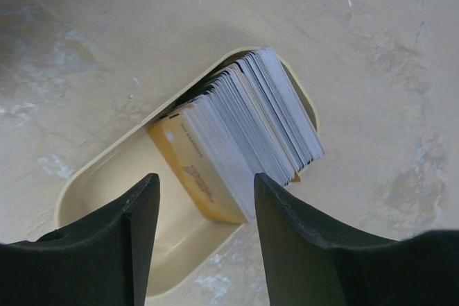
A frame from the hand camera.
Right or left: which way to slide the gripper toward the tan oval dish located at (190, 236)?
left
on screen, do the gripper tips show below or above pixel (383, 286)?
above
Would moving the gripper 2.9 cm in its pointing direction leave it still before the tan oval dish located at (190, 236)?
nope
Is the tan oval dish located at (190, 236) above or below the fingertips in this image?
below
